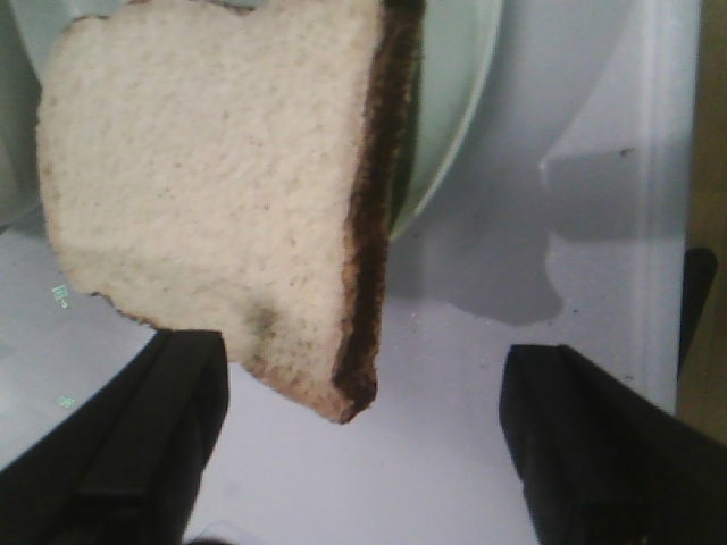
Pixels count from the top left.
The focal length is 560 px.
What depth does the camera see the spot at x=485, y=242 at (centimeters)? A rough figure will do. 15 centimeters
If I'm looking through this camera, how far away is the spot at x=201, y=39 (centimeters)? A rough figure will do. 15 centimeters
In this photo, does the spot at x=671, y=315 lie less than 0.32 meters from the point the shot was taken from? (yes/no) yes
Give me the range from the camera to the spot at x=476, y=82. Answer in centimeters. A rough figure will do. 12 centimeters
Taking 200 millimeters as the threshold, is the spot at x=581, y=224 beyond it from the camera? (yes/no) no
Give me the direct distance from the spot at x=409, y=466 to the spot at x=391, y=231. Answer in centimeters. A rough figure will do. 11 centimeters
